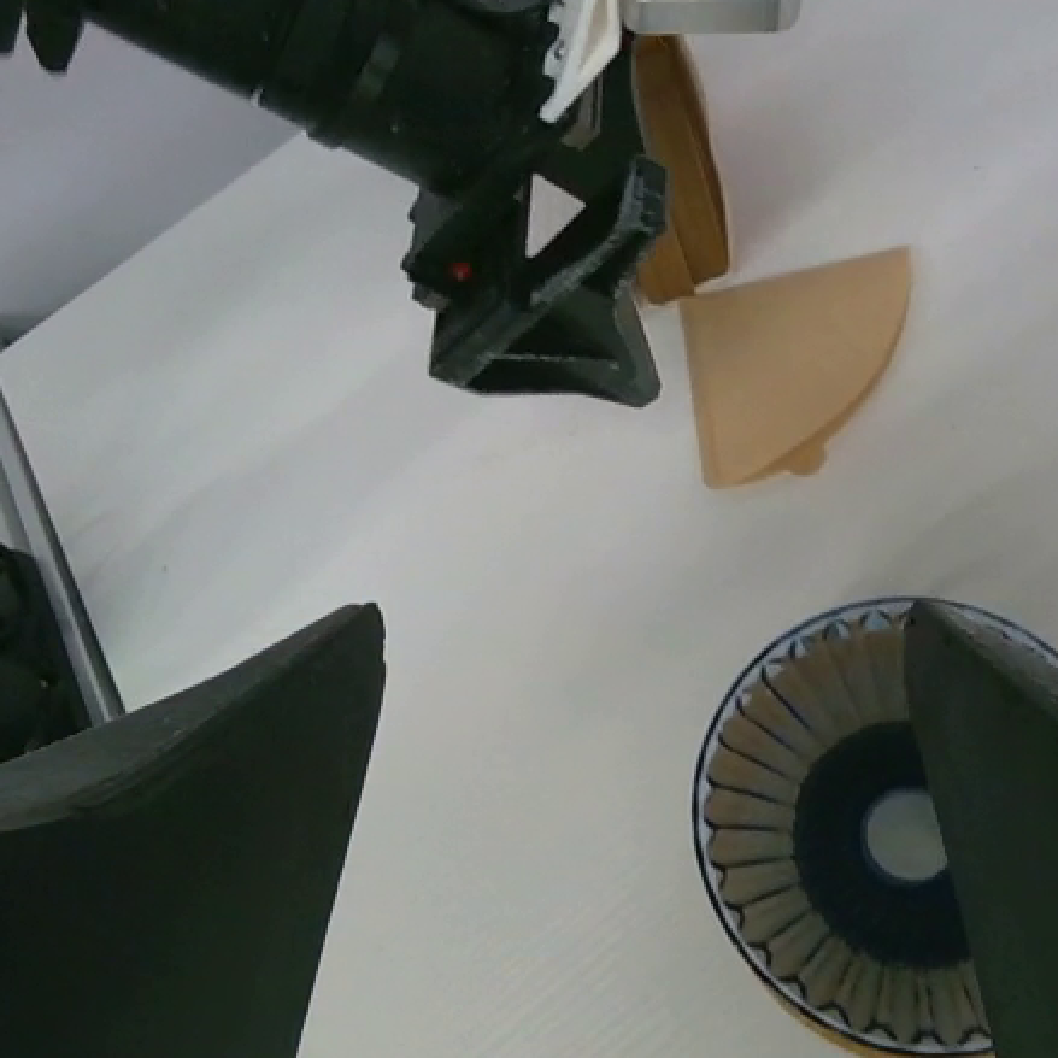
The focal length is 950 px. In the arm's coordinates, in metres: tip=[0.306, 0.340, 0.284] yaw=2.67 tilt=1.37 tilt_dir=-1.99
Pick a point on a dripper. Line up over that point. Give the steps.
Dripper: pixel (806, 830)
Spot straight below the gripper: (767, 801)
Error right in the picture ≈ 0.011 m
Error up in the picture ≈ -0.009 m
Picture right, in the arm's axes = (cos(yaw), sin(yaw)) = (cos(2.67), sin(2.67)) = (-0.891, 0.454)
Picture up, in the arm's axes = (-sin(yaw), cos(yaw)) = (-0.454, -0.891)
Move = error right × picture right + error up × picture up = 0.011 × (-0.891, 0.454) + (-0.009) × (-0.454, -0.891) = (-0.006, 0.013) m
Target = tip + move = (0.306, 0.340) + (-0.006, 0.013) = (0.300, 0.353) m
Length of the move = √((-0.006)² + 0.013²) = 0.014 m
Lined up before the move (within 0.02 m)? 0.014 < 0.02, so yes
